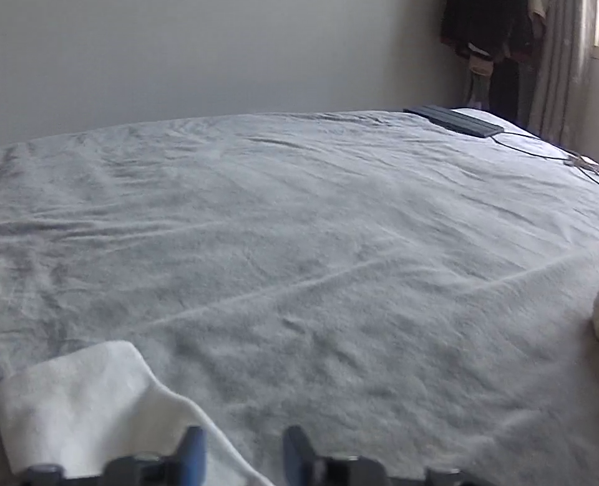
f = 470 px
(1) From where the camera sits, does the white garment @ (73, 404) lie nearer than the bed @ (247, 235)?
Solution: yes
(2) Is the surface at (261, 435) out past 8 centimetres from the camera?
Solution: yes
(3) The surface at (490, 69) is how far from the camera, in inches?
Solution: approx. 79.2 inches
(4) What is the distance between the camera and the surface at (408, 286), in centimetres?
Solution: approx. 33.5 centimetres
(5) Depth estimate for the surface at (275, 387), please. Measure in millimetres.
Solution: approx. 224 millimetres
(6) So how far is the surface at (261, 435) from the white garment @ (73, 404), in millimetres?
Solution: approx. 88 millimetres
